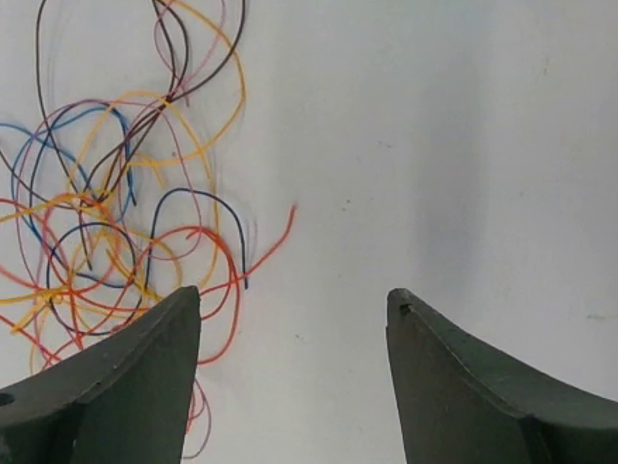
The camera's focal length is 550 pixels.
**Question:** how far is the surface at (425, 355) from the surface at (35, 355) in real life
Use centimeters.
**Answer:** Approximately 40.4 centimeters.

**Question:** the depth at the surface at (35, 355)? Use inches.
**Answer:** 16.7 inches.

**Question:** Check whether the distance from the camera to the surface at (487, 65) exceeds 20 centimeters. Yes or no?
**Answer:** Yes.

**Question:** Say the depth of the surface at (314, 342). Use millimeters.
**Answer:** The surface at (314, 342) sits about 331 millimeters away.

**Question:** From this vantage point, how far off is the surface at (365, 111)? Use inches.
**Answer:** Depth: 12.3 inches.

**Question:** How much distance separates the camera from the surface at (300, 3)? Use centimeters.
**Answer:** 32.5 centimeters, roughly.

